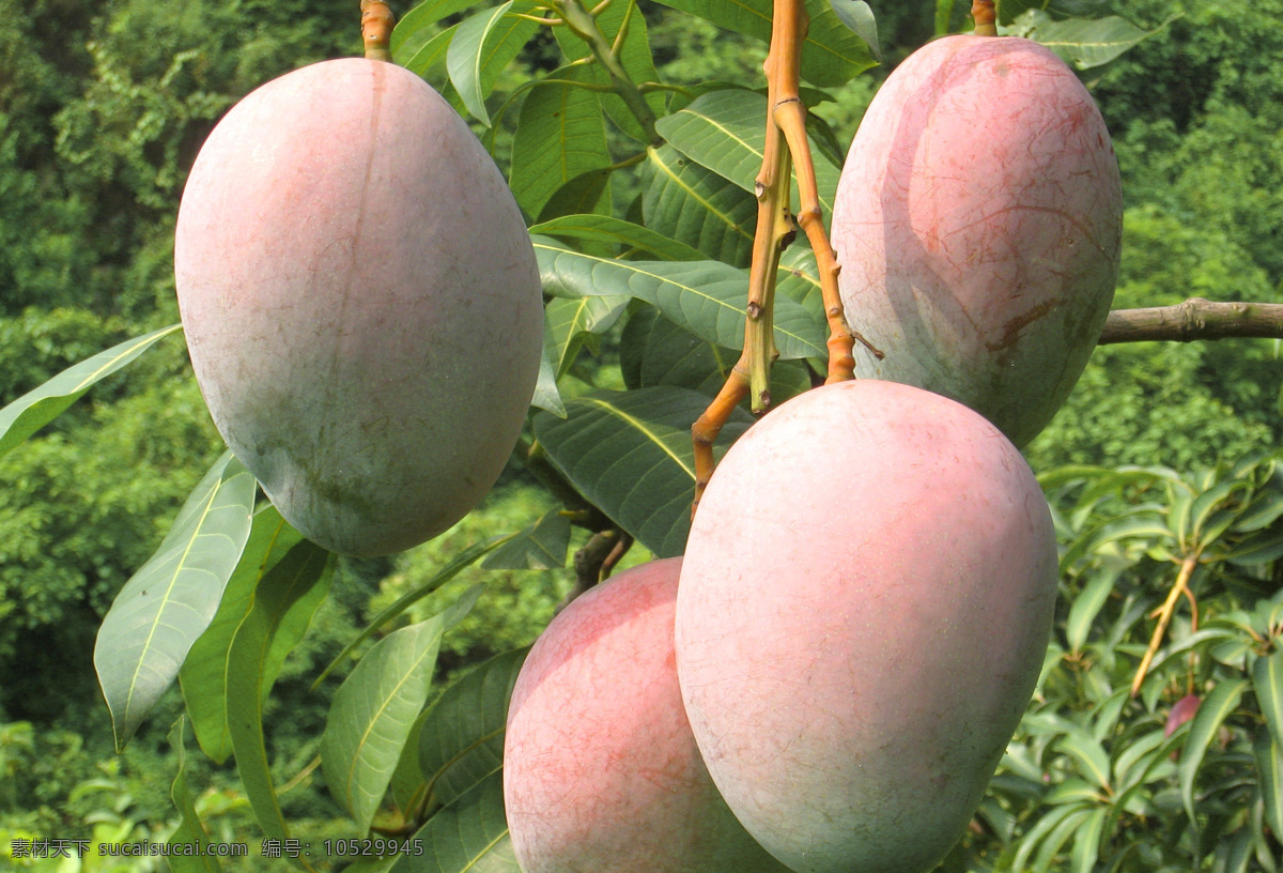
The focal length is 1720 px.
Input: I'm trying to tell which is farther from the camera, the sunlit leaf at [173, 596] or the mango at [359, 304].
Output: sunlit leaf
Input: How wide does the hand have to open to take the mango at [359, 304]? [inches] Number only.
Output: 3.1
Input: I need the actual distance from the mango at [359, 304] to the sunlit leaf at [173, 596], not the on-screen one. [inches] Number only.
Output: 4.5
